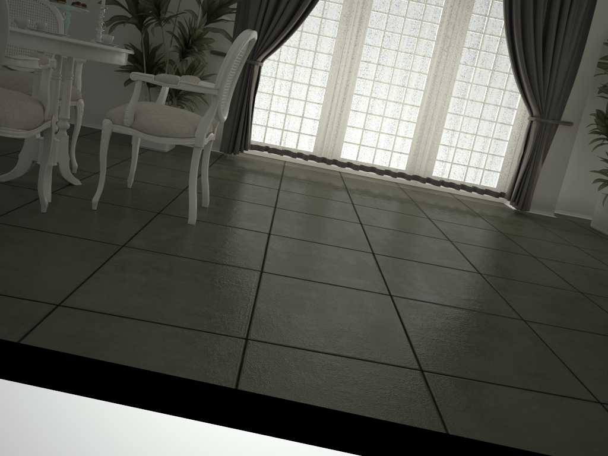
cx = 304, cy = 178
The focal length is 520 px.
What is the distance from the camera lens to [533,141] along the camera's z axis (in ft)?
16.2

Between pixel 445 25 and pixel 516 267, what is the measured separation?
2660mm

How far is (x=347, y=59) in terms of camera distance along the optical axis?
5083mm

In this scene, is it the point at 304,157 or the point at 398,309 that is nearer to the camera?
the point at 398,309

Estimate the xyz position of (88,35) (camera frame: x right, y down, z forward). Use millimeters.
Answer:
(-2084, -1382, 5061)

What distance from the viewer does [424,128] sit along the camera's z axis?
17.1ft

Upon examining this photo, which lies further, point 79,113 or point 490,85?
point 490,85

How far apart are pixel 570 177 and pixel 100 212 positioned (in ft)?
16.1

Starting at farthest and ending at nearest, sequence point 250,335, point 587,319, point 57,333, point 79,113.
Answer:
point 79,113 > point 587,319 > point 250,335 > point 57,333

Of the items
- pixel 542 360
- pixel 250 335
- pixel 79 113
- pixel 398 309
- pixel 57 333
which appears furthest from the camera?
pixel 79 113

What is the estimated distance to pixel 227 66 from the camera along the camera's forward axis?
261 cm

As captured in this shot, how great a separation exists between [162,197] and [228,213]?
43 centimetres

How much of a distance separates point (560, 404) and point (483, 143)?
3751 millimetres

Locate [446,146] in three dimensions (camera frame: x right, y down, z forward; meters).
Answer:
(1.40, -0.31, 5.16)

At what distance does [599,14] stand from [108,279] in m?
5.12

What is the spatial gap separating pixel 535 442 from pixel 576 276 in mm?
2088

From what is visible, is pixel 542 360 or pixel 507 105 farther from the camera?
pixel 507 105

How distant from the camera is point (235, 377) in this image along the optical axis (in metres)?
1.48

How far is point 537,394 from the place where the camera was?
67.9 inches

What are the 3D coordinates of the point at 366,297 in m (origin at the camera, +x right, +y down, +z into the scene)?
(0.27, 0.51, 2.26)

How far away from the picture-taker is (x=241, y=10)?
4859 millimetres

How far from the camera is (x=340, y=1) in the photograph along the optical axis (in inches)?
194

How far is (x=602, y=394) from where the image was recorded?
1816 mm
